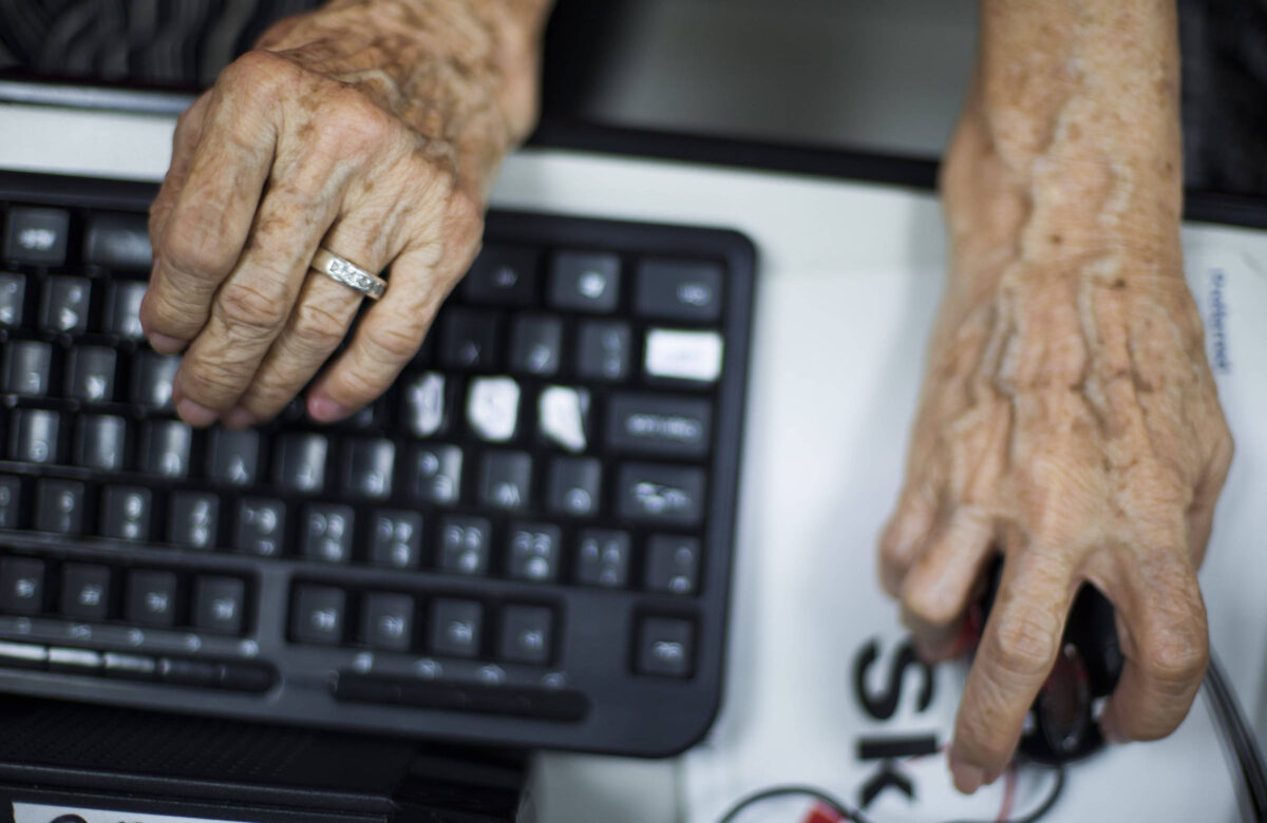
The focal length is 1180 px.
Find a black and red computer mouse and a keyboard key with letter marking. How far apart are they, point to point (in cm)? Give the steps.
Black and red computer mouse: pixel (1066, 678), depth ≈ 31.2 cm
Keyboard key with letter marking: pixel (661, 494), depth ≈ 33.3 cm
Offset in the image plane ≈ 11.7 cm
Depth offset = 33.3 - 31.2 = 2.1 cm
Straight-line distance = √(offset in the image plane² + depth offset²) = √(11.7² + 2.1²) = 11.9 cm
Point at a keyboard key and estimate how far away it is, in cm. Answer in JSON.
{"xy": [659, 424], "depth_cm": 33.3}
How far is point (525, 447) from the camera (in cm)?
33.3
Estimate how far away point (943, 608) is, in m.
0.314
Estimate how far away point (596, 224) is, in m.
0.334
